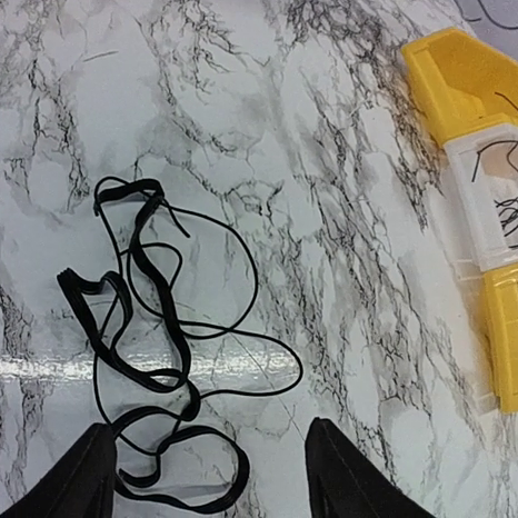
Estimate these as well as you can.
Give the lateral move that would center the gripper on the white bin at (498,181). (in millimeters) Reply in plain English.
To line the gripper up with the white bin at (498,181), it needs to move 328 mm right.
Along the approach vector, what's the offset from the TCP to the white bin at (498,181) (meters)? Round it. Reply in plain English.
Projected onto the approach axis, the distance from the fingertips to the white bin at (498,181) comes to 0.28 m.
